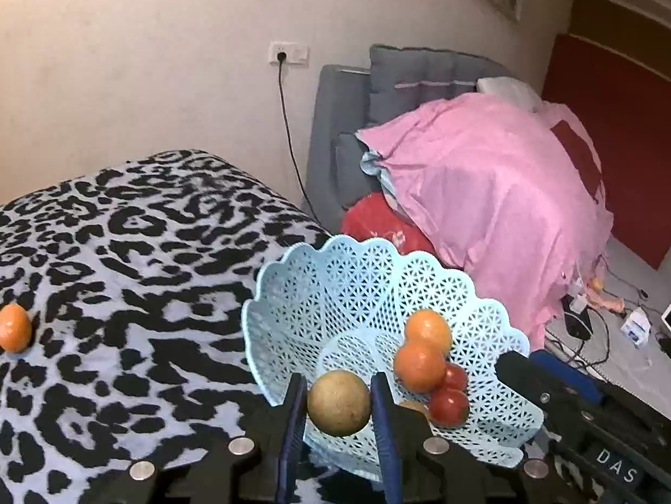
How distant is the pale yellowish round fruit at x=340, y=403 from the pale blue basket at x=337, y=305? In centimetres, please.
17.2
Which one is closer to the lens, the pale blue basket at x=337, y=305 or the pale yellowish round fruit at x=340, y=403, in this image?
pale yellowish round fruit
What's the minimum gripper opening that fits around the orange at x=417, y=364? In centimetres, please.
3.5
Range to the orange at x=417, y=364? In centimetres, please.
22.2
